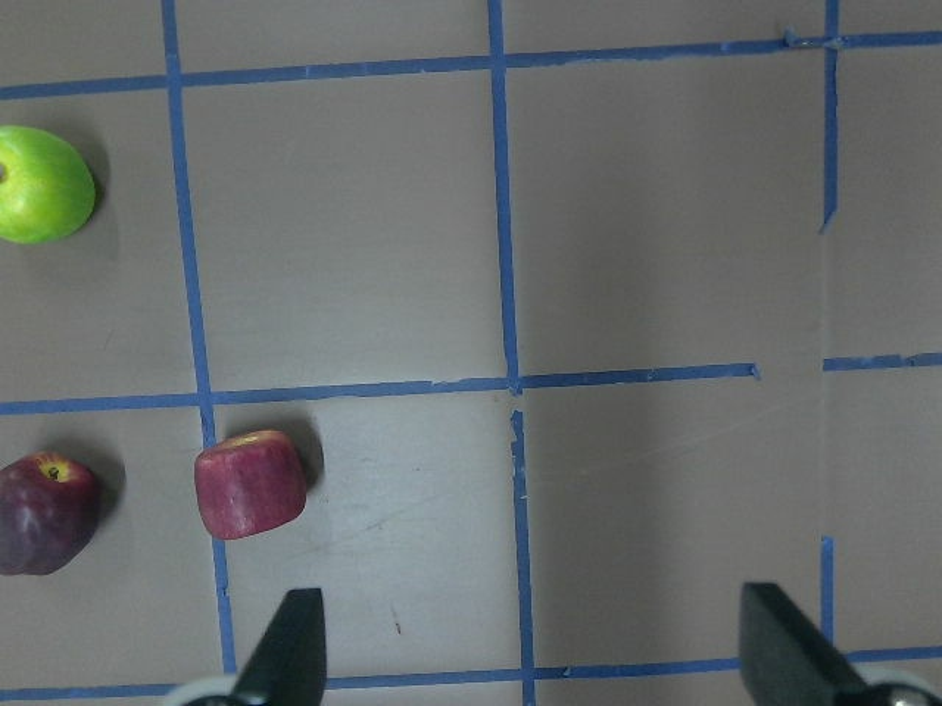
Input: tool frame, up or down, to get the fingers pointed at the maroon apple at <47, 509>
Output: It's down in the gripper's frame.
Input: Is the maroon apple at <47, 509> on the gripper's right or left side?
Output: Looks like left.
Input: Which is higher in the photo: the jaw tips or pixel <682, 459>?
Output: Pixel <682, 459> is higher in the photo.
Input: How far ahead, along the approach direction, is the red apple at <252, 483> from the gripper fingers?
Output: Approximately 302mm.
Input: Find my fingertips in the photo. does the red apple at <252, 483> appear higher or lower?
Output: In the photo, the red apple at <252, 483> appears higher than the fingertips.
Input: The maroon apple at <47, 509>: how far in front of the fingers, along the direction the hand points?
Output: 308mm.
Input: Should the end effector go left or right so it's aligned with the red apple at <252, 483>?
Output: left
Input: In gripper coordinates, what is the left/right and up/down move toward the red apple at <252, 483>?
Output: Move the gripper 168mm to the left and 65mm down.
